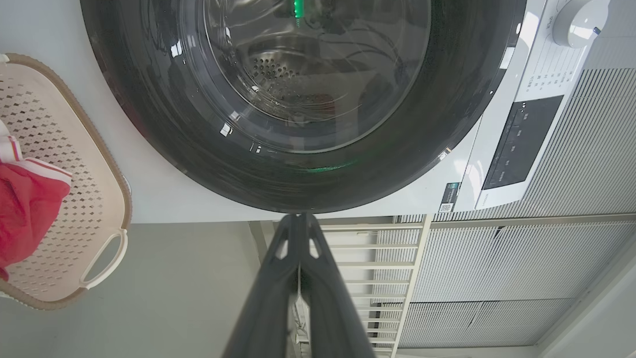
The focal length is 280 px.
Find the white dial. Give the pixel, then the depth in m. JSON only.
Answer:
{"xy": [580, 19], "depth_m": 0.352}

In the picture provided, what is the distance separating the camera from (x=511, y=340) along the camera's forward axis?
2.552 metres

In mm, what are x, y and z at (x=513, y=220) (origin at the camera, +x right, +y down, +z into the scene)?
(1246, 268, 1819)

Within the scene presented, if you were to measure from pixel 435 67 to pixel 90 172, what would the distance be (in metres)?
0.536

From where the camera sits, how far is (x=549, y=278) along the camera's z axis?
82.46 inches

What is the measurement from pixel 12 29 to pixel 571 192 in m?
2.361

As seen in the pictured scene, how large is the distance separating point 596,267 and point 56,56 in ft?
9.877

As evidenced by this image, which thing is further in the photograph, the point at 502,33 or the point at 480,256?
the point at 480,256

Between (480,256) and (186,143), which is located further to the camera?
(480,256)

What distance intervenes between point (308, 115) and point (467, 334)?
2944 mm

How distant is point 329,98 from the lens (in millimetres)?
435

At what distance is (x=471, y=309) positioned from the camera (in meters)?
2.342

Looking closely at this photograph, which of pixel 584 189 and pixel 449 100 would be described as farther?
pixel 584 189

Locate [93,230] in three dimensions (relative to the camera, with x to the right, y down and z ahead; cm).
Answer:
(-39.2, 8.8, 44.9)

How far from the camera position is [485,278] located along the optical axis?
7.004 feet

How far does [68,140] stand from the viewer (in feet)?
1.291

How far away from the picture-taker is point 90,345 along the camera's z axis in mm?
544

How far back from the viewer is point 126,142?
42.3 cm
